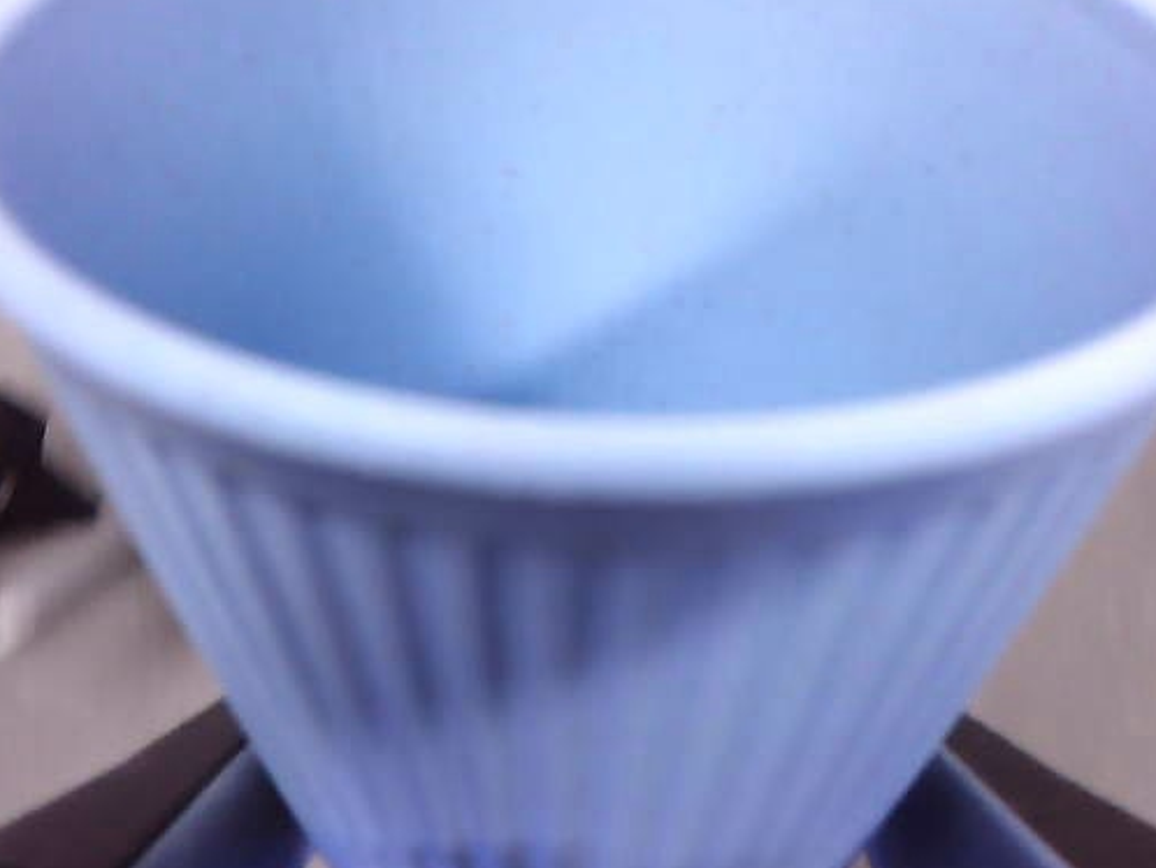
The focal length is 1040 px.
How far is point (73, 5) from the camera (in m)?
0.073
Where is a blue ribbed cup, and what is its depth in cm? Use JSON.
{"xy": [607, 346], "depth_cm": 11.8}
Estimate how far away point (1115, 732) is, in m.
0.552
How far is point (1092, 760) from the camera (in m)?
0.537
